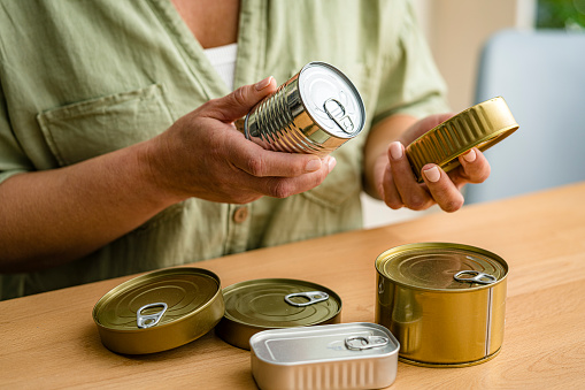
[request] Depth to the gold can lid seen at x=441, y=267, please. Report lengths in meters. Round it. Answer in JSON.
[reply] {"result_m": 0.69}
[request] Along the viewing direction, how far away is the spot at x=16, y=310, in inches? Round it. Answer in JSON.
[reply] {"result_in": 30}
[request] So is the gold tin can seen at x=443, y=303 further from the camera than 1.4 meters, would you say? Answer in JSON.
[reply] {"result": false}
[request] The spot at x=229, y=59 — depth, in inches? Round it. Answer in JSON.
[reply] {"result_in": 37}
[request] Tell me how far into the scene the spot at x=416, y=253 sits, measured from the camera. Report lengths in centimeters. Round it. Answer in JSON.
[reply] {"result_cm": 71}
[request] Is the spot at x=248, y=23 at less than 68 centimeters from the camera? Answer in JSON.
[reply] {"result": false}
